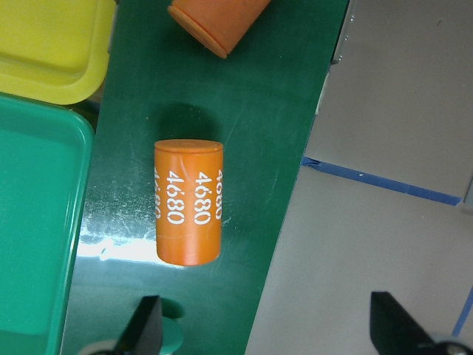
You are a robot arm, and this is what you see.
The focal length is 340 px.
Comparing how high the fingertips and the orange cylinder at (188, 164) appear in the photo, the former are lower.
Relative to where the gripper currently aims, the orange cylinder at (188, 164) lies 4.1 cm to the left and 6.1 cm up.
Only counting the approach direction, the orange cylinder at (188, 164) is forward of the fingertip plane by 4.4 cm.
